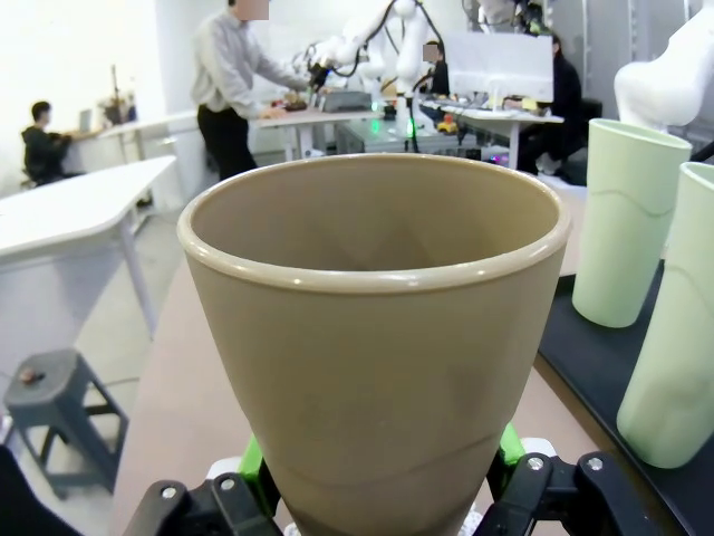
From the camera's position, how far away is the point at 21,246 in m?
0.596

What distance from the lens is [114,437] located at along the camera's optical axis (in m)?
1.111

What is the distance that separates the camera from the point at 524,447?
0.344 ft

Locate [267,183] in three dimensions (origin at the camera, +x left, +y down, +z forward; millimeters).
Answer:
(24, -24, 106)

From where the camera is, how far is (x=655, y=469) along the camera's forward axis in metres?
0.172

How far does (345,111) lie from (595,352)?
179.5cm

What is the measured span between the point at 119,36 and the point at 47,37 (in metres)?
0.898

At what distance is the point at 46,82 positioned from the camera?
9.186ft

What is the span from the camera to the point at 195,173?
11.105ft

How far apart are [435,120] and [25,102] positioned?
3.935 meters

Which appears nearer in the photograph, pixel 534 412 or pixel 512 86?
pixel 534 412

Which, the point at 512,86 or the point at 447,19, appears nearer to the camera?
the point at 512,86

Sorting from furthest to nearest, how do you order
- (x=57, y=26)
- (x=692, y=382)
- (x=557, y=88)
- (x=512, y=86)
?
(x=57, y=26) → (x=557, y=88) → (x=512, y=86) → (x=692, y=382)

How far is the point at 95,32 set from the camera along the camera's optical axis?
8.935 feet

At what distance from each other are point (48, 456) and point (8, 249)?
771 millimetres

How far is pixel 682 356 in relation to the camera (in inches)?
5.78

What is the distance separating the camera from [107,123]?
3.092 meters

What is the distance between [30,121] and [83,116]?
0.547 metres

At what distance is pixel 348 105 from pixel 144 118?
2.046 metres

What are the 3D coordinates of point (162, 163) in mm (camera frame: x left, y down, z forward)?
(547, -313, 1030)

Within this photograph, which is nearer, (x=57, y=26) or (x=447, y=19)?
(x=57, y=26)

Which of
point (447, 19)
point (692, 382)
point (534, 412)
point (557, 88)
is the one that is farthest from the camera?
point (447, 19)

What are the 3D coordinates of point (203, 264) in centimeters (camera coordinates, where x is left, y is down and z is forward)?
(2.4, -0.2, 6.0)
